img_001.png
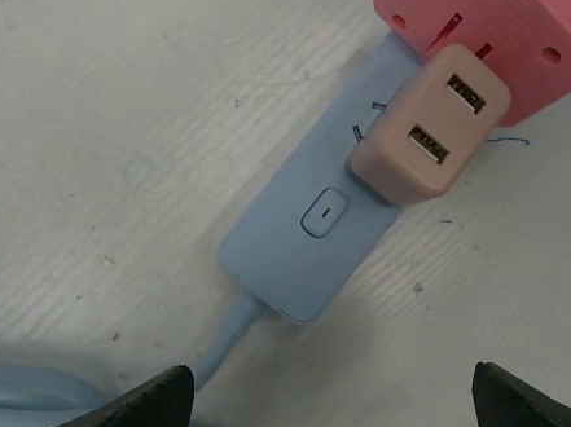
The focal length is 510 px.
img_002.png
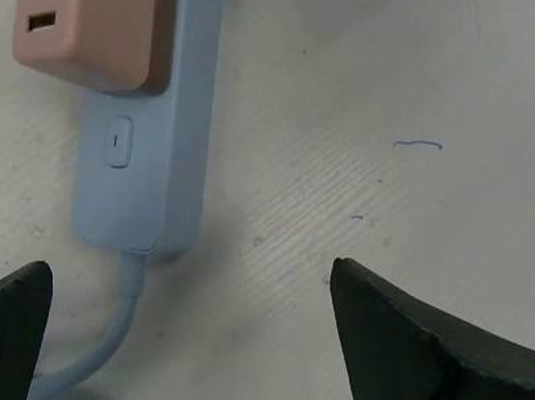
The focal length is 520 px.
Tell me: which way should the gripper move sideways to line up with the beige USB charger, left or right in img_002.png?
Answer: left
